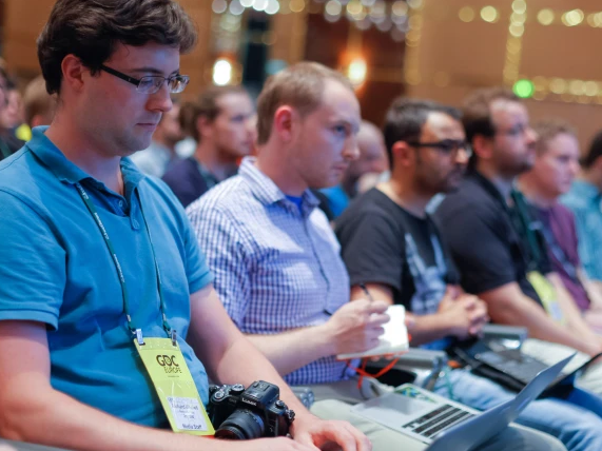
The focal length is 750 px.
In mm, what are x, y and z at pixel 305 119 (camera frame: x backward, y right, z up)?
(-2281, 13, 322)

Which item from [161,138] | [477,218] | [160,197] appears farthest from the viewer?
[161,138]

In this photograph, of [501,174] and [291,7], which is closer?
[501,174]

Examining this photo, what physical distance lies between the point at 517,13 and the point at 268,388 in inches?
322

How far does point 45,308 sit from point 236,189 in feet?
3.23

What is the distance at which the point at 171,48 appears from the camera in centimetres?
143

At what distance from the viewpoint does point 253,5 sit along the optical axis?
367 inches

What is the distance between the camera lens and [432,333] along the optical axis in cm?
238

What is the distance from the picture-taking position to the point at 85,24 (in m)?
1.36

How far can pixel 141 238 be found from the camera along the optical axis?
144 cm

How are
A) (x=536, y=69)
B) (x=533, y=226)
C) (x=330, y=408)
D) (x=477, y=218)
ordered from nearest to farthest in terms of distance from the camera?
(x=330, y=408) < (x=477, y=218) < (x=533, y=226) < (x=536, y=69)

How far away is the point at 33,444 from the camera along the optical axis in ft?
3.57

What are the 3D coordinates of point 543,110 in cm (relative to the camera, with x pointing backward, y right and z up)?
(-865, 281, 134)

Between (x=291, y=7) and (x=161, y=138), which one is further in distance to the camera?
(x=291, y=7)

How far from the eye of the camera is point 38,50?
1461 mm

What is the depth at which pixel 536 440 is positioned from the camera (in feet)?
6.67

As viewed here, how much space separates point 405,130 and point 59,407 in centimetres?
198

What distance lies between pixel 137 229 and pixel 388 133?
5.48 ft

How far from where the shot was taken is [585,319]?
137 inches

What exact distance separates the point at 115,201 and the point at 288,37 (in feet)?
27.2

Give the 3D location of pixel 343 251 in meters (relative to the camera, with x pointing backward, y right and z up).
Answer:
(-2.49, 0.14, -0.09)

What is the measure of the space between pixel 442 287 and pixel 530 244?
3.10 feet
